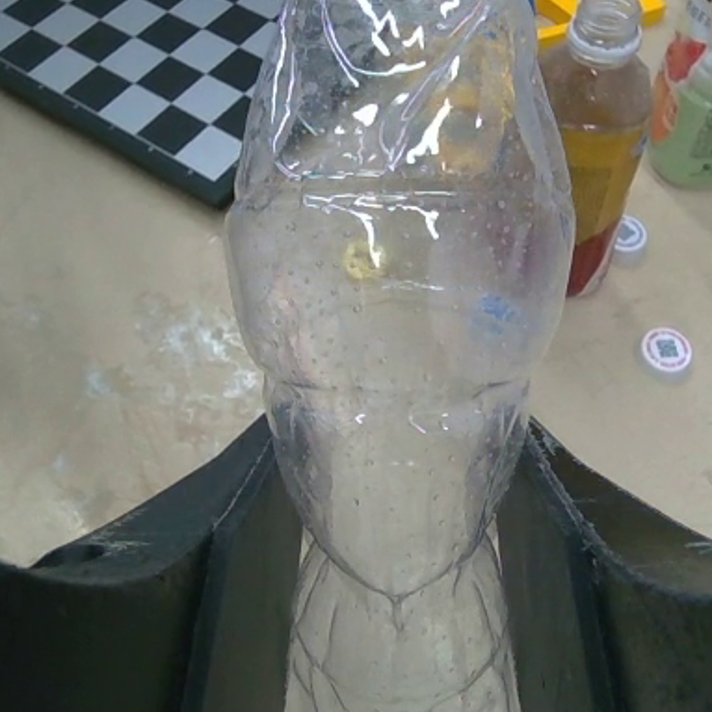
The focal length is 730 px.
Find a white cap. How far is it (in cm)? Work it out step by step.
Location: (664, 348)
Edge pixels: (640, 354), (692, 354)
Size in the image = 692 - 640 = 52 px
Actual size ≈ 3.0 cm
Distance from the camera = focal length * actual size / size in the image = 730 * 3.0 / 52 = 42.1 cm
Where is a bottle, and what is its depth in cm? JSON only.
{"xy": [593, 73], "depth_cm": 31.8}
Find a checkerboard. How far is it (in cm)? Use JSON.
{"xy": [140, 39], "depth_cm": 53.2}
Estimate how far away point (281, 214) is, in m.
0.087
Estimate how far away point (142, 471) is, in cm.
38.8
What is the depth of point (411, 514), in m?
0.091
